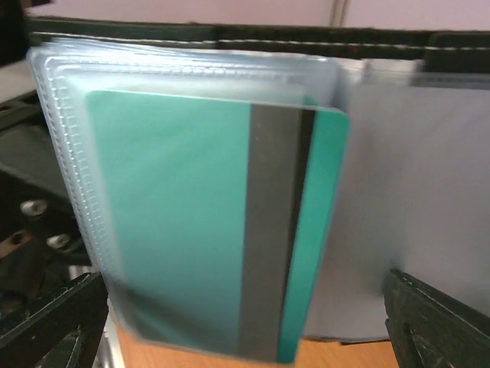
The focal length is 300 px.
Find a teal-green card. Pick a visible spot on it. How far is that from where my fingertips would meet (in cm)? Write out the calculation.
Where the fingertips would meet: at (244, 288), depth ≈ 9.5 cm
Teal-green card: at (217, 191), depth ≈ 6.9 cm
Ahead = object depth − fingertip depth = 6.9 − 9.5 = -2.6 cm
Right of the fingertips ≈ -0.7 cm
Down from the fingertips ≈ -3.2 cm
Straight-line distance = √(ahead² + right² + down²) = √((-2.6)² + (-0.7)² + (-3.2)²) = 4.2 cm
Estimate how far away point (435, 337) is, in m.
0.07
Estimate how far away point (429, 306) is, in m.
0.07
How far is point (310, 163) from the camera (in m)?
0.06
